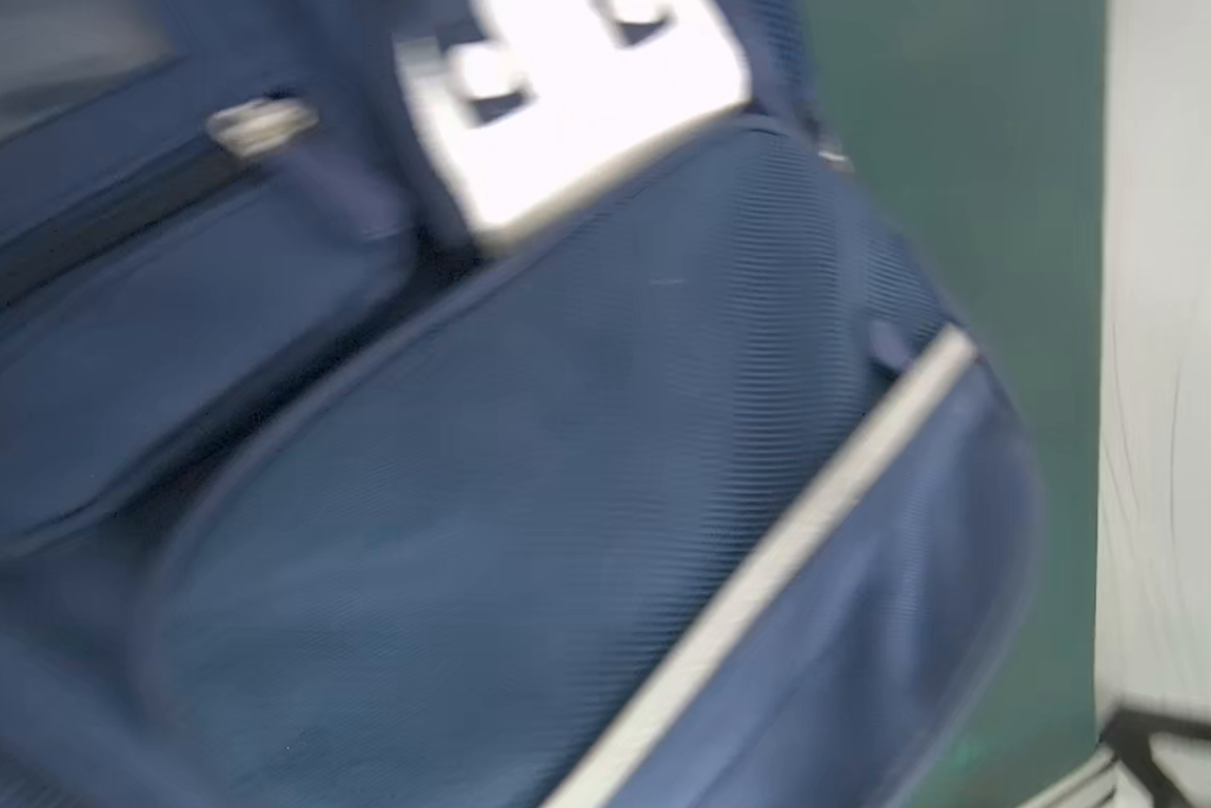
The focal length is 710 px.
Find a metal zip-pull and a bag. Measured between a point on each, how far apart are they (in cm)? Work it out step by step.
Metal zip-pull: at (256, 127), depth: about 15.1 cm
Bag: at (340, 439), depth: about 14.5 cm
Gap in the image plane: about 6.6 cm
Depth gap = 15.1 - 14.5 = 0.6 cm
Distance = sqrt(gap in the image plane^2 + depth gap^2) = sqrt(6.6^2 + 0.6^2) = 6.6 cm
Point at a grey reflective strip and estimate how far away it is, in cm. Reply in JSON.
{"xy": [677, 681], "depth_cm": 17.9}
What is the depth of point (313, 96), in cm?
15.8
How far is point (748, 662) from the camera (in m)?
0.188
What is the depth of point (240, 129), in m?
0.150
